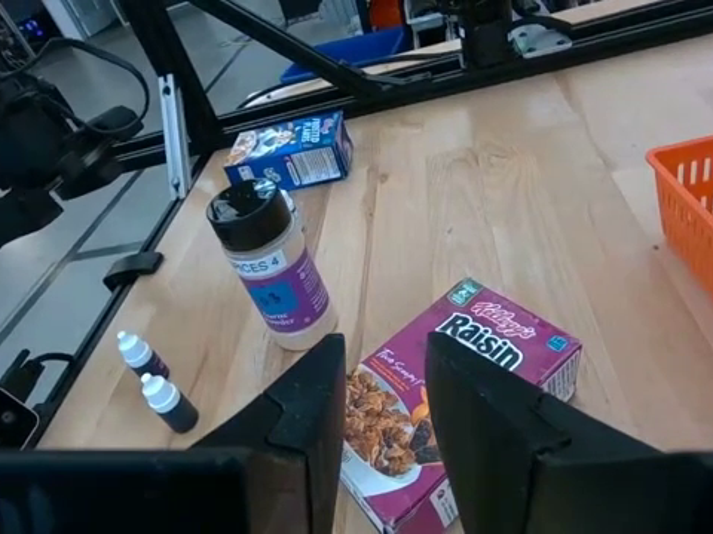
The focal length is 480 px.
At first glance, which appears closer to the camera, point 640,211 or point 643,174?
point 640,211

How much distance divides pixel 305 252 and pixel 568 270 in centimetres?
16.9

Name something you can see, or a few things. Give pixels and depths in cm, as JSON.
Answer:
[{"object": "Raisin Bran box", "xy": [410, 364], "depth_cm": 23.9}]

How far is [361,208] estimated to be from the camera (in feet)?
1.422

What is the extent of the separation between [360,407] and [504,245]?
0.178 meters

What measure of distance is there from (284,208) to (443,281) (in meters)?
0.128

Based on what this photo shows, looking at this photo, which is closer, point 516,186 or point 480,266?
point 480,266

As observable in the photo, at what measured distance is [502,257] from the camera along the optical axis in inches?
13.34

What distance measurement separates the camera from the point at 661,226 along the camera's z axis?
1.028 ft

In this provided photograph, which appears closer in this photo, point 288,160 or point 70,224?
point 288,160

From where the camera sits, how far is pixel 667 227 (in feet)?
0.990

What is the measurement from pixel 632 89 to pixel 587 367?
324mm

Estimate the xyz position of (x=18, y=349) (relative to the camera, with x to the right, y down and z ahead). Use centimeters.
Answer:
(-129.9, 31.7, 177.0)

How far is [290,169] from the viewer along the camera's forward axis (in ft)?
1.568

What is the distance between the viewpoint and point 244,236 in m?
0.261

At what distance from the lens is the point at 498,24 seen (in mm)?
514

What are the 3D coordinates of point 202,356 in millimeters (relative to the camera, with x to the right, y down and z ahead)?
(-113, 66, 347)

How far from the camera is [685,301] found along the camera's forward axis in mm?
273
